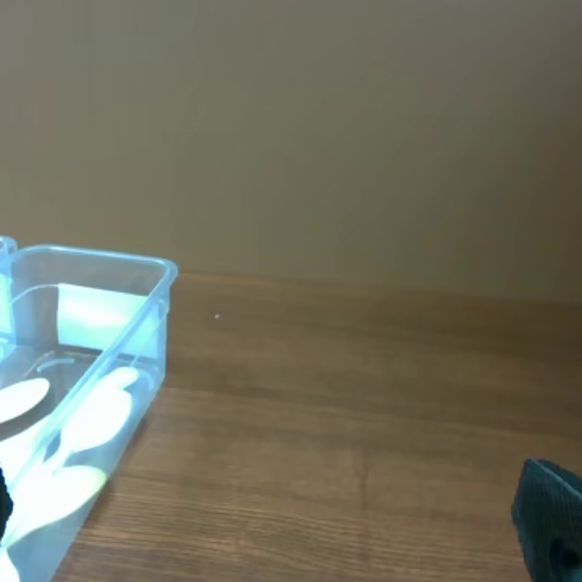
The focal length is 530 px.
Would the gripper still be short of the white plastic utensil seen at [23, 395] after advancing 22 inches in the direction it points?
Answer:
no
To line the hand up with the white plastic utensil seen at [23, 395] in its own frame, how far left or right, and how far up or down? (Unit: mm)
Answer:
left by 182 / down by 167
